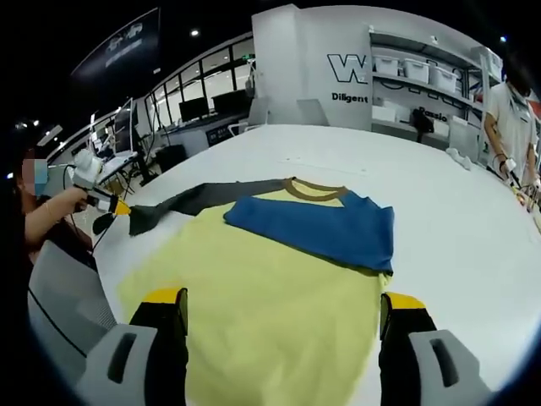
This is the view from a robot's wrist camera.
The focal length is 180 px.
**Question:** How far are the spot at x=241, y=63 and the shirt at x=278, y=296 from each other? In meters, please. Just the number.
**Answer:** 4.030

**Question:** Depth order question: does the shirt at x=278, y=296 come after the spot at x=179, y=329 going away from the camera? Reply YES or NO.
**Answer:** YES

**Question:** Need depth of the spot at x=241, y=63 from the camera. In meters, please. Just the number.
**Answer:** 2.616

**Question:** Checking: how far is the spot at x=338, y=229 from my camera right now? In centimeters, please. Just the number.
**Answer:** 27.2

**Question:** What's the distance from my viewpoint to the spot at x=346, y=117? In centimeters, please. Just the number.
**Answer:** 218.3

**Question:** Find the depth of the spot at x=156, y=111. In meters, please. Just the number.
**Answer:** 4.185

